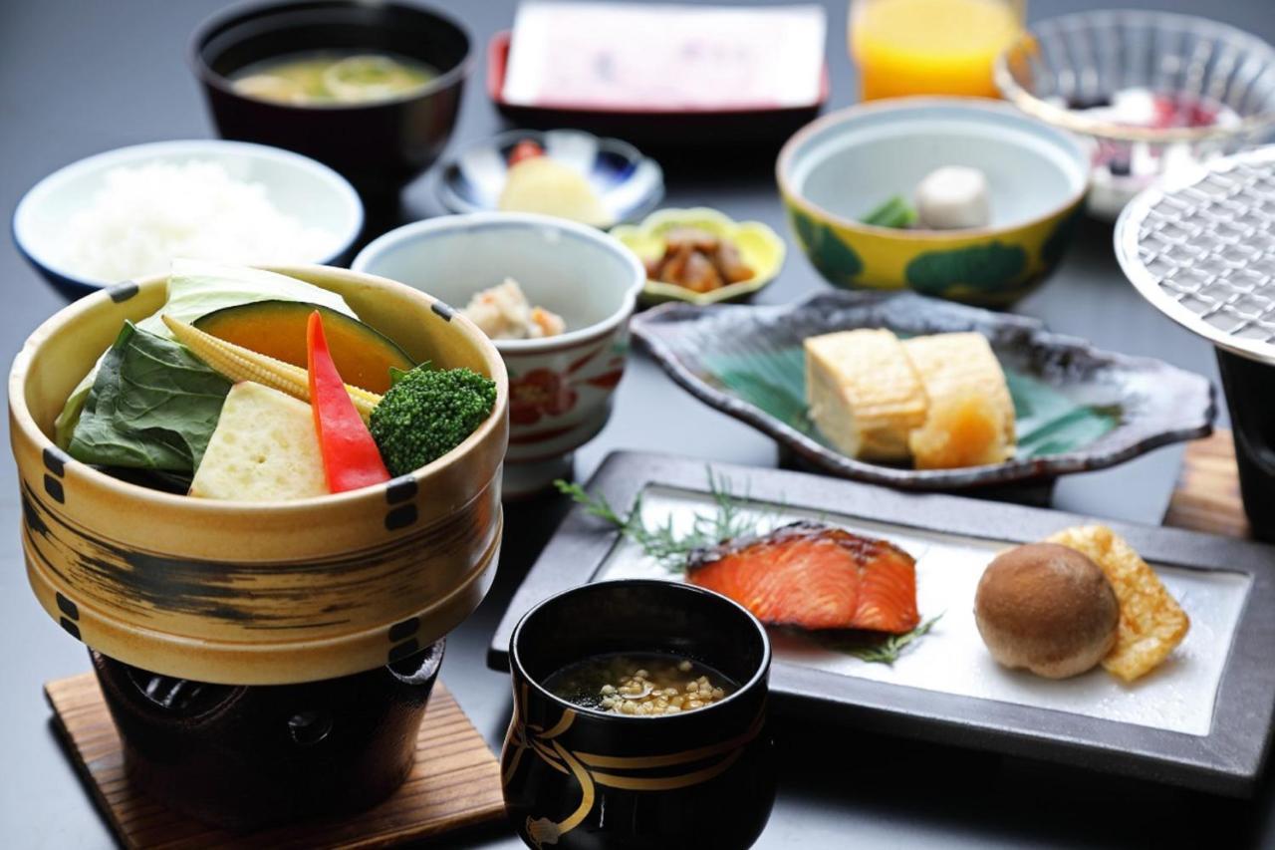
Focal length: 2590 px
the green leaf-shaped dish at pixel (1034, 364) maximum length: 205 millimetres
